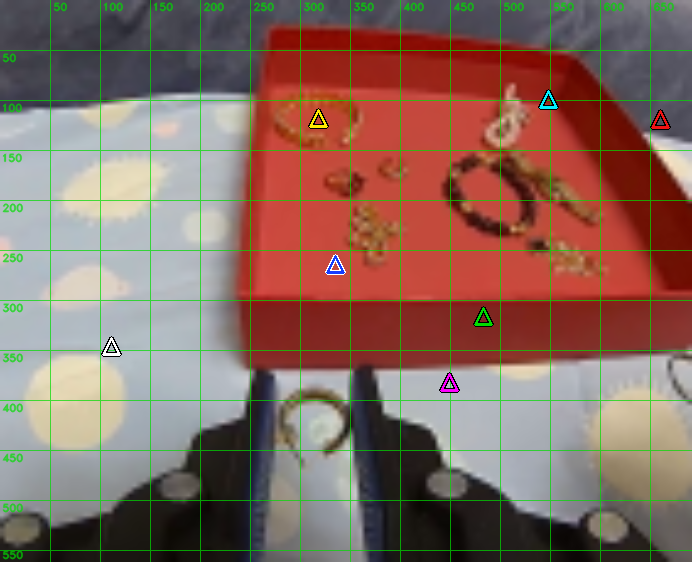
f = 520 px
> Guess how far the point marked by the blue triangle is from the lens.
Depth: 26.0 cm.
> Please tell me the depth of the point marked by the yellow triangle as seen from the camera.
Maybe 34.2 cm.
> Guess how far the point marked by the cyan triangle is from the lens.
It's roughly 38.4 cm from the lens.
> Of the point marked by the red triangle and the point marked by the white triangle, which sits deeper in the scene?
The point marked by the red triangle is further away.
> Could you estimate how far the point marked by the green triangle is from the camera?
The camera is 20.0 cm from the point marked by the green triangle.
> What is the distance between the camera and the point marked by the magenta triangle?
About 22.2 cm from the camera.
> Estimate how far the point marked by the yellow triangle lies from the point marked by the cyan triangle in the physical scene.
approx 19.2 cm
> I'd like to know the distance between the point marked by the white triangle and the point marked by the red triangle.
Looks like 94.7 cm.
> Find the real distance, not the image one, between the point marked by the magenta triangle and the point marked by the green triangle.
It's about 3.8 cm.
